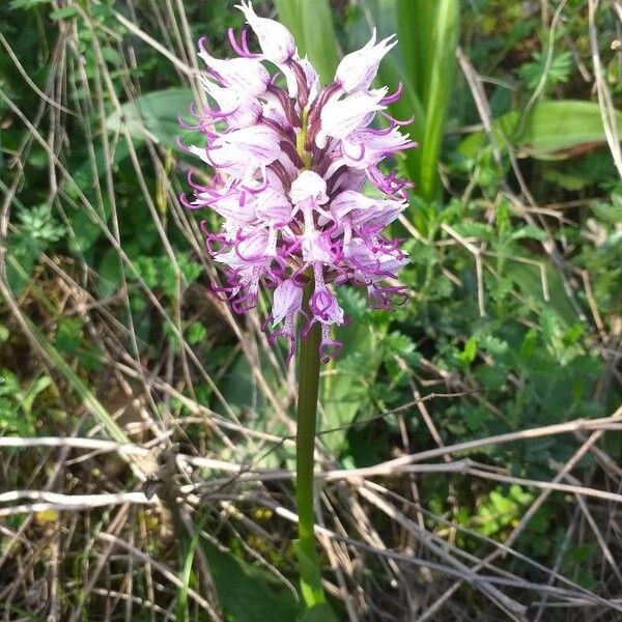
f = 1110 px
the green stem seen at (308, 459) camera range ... 24.4 centimeters.
